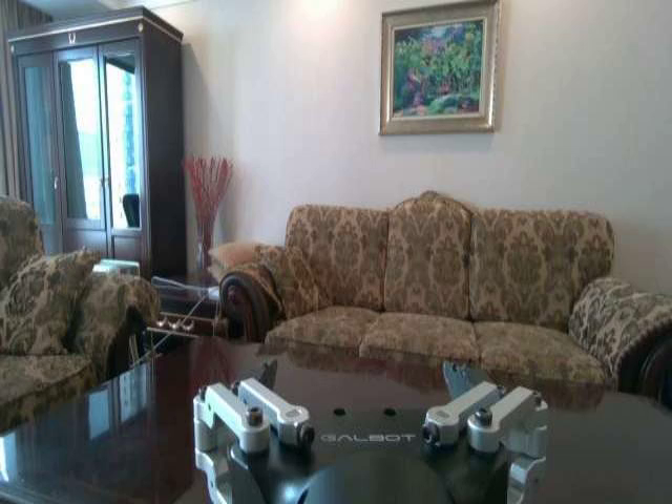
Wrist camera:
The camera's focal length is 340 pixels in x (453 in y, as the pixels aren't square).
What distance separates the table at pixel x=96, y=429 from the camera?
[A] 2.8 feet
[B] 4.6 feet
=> A
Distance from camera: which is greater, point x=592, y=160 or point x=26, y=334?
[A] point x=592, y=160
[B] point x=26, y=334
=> A
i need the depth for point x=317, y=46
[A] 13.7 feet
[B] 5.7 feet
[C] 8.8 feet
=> C
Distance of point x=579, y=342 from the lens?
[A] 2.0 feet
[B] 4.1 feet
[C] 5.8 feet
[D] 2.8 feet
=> C
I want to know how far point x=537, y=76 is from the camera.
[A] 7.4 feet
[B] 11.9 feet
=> A
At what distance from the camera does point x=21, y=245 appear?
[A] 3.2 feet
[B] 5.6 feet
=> B
